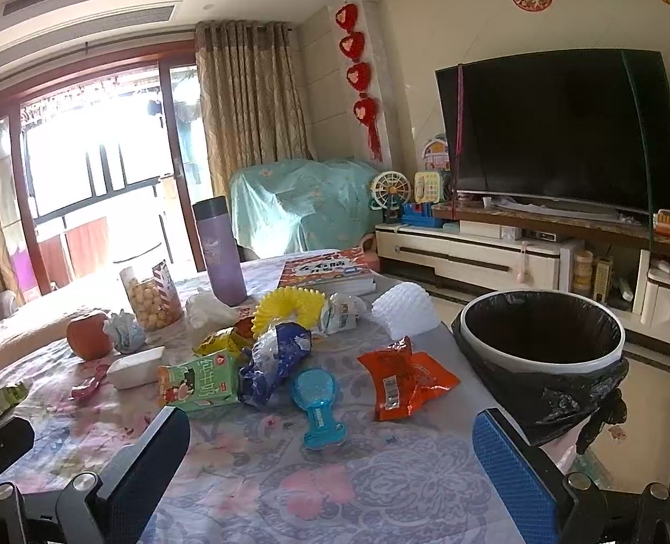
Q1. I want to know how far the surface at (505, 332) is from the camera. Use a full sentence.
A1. The distance between the lens and the surface at (505, 332) is 0.409m.

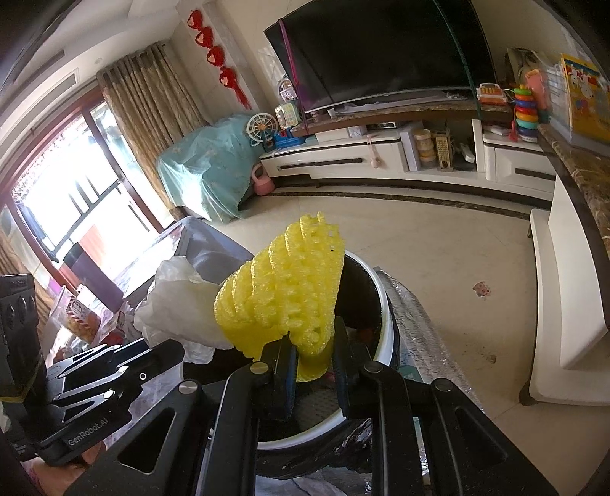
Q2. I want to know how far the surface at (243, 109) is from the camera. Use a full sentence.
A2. The distance between the lens and the surface at (243, 109) is 1.692m.

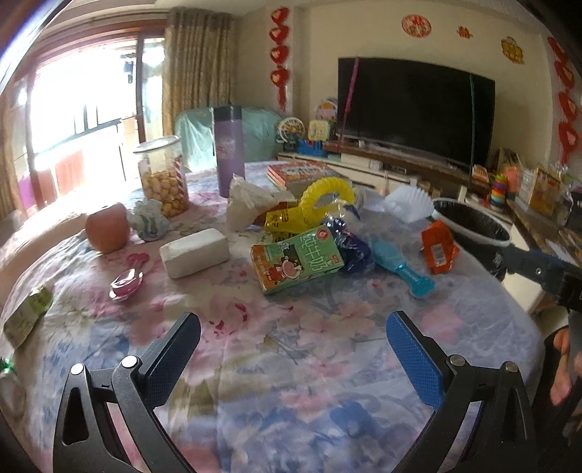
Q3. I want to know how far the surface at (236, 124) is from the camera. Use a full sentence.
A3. The distance between the lens and the surface at (236, 124) is 0.412m.

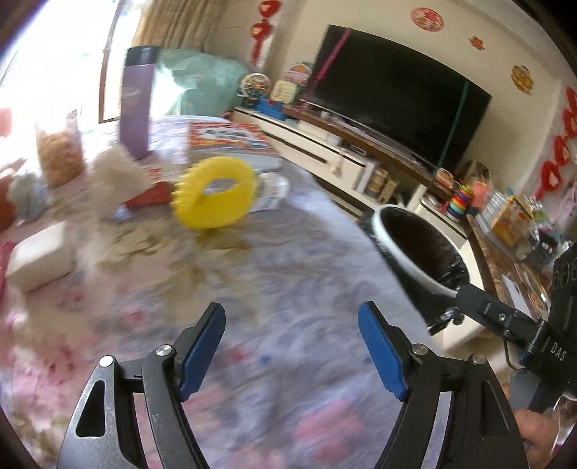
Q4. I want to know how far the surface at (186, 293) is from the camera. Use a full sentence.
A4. The distance between the lens and the surface at (186, 293) is 0.170m.

